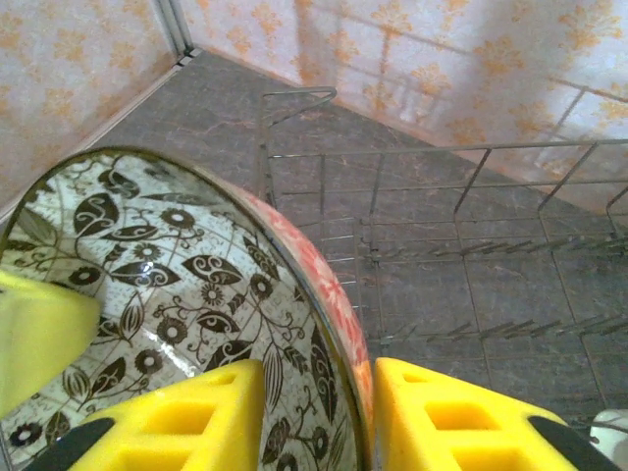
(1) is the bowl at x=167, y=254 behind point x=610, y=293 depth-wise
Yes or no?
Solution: No.
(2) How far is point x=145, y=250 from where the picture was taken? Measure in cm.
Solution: 12.2 cm from the camera.
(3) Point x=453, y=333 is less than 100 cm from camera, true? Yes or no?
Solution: Yes.
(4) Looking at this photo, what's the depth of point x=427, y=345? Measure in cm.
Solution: Estimated at 45.1 cm.
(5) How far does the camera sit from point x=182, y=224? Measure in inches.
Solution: Estimated at 4.5 in.
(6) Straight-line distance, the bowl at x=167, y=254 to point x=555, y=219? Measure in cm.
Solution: Around 55.7 cm.
